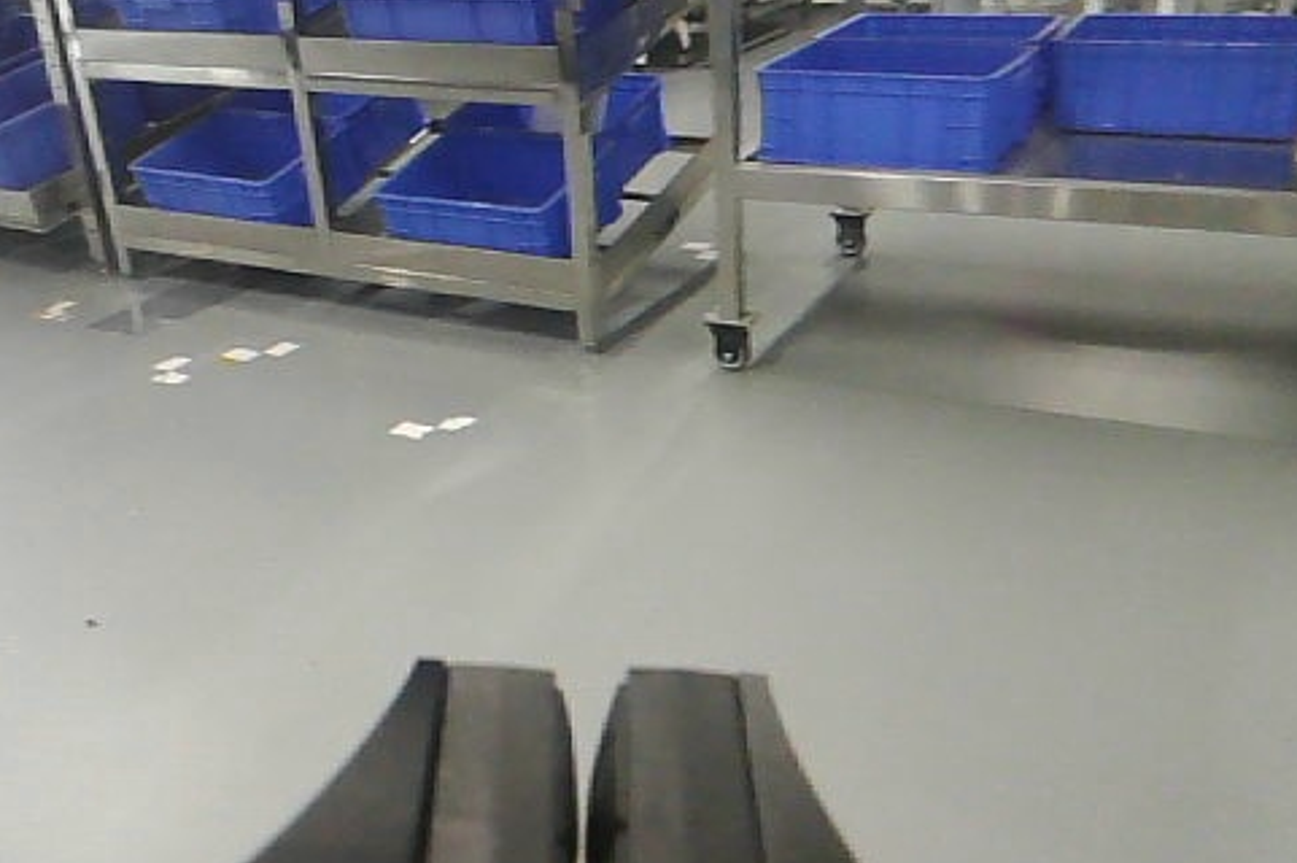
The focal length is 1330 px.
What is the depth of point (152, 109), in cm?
318.0
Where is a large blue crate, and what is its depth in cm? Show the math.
Pixel: (1133, 74)
Opposite edges: (1182, 135), (1184, 16)
Size in pixels = sqrt((1184 - 1182)**2 + (135 - 16)**2) = 119 px
True size ~ 21.4 cm
Depth = focal length * true size / size in pixels = 1330 * 21.4 / 119 = 239.2 cm
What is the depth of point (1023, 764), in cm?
140.8
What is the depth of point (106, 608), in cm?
180.9
